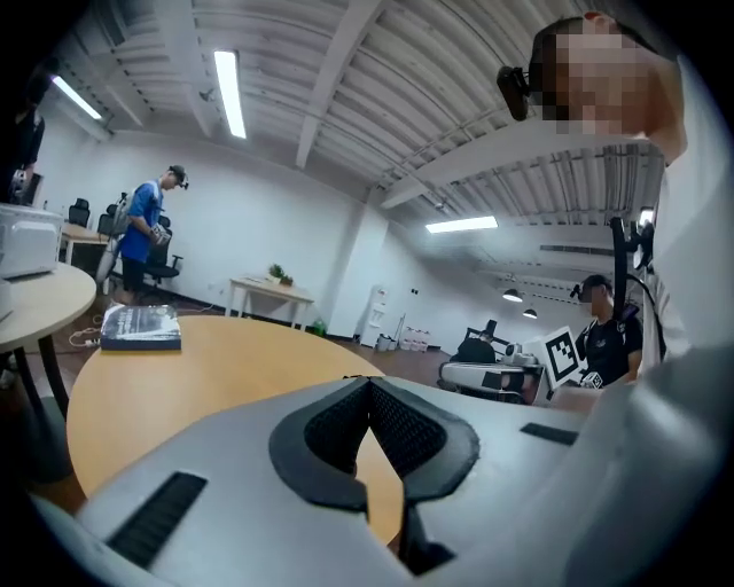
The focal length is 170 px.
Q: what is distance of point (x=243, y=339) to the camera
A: 0.60 m
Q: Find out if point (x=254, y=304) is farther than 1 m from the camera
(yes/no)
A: yes
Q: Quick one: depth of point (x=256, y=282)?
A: 1.92 m
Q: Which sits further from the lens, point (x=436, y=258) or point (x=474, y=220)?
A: point (x=436, y=258)
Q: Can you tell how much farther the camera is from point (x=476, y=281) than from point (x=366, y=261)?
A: 1.90 m
